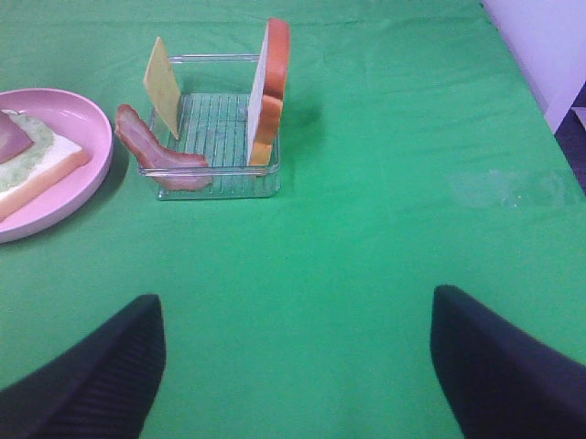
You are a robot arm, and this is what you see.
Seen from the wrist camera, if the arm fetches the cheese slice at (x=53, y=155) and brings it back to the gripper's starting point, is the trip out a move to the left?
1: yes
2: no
1

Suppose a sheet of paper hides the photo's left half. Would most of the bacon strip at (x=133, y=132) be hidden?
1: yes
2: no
1

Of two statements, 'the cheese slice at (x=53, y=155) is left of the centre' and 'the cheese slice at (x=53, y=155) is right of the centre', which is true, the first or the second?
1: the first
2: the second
1

